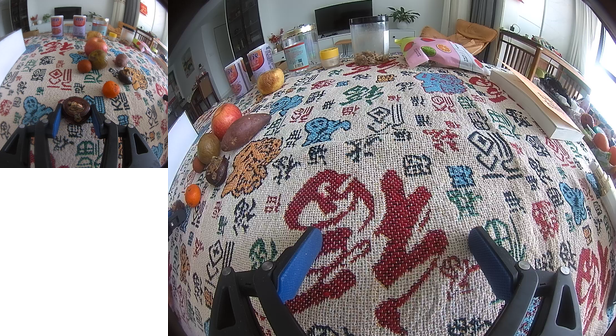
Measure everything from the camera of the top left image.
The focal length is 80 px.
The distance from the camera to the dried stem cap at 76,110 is 10 cm.
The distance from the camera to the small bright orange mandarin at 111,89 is 13 cm.
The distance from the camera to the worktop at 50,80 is 16 cm.
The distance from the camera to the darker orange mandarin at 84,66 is 17 cm.
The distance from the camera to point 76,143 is 9 cm.
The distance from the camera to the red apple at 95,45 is 20 cm.
